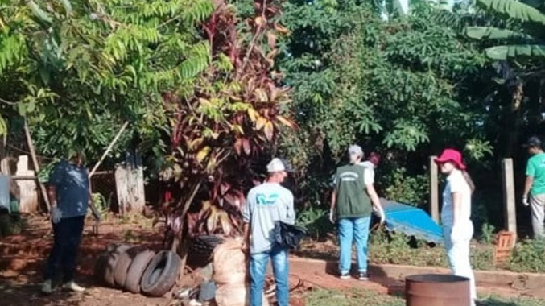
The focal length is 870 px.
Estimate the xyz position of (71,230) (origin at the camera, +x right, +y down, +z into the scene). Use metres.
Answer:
(-2.48, 0.96, 10.77)

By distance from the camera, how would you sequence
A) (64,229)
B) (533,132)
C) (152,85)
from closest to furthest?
1. (152,85)
2. (64,229)
3. (533,132)

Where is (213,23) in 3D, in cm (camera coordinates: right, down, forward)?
(-75, -165, 1115)

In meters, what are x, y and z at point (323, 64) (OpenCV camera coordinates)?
(0.92, -1.61, 15.66)

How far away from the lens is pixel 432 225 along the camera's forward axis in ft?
45.3

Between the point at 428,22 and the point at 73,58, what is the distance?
35.6 feet

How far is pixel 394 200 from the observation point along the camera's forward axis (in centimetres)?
1602

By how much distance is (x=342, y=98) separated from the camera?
49.6 ft

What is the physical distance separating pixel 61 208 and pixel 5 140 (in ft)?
15.3

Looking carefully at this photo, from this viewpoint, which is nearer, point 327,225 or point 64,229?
point 64,229

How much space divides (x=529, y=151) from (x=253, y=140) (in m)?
5.45

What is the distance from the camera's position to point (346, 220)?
37.7ft

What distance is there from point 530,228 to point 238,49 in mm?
7121

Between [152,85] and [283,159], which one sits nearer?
[152,85]

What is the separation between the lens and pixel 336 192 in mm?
11621

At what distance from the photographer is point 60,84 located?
24.1ft

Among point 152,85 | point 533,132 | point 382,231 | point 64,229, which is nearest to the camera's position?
point 152,85

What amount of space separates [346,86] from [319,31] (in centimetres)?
115

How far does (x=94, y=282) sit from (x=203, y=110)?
2933mm

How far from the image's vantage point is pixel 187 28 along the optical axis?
9.01 metres

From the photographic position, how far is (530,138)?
44.2 feet

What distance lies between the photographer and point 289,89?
12269 millimetres

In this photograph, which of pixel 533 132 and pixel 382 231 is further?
pixel 533 132
